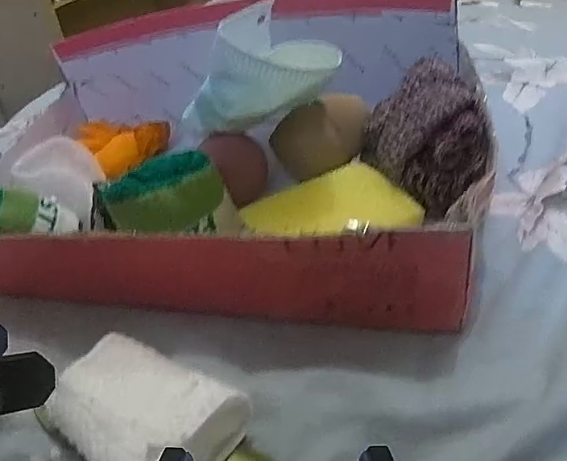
<question>Would you say the spot at (519,11) sits under 80 centimetres away from the camera?
1: No
2: Yes</question>
<answer>2</answer>
<question>Is the spot at (202,345) less than 10 centimetres from the camera?
1: No
2: Yes</question>
<answer>1</answer>
<question>Next: the spot at (216,117) or the spot at (183,87), which is closer to the camera?
1: the spot at (183,87)
2: the spot at (216,117)</question>
<answer>2</answer>
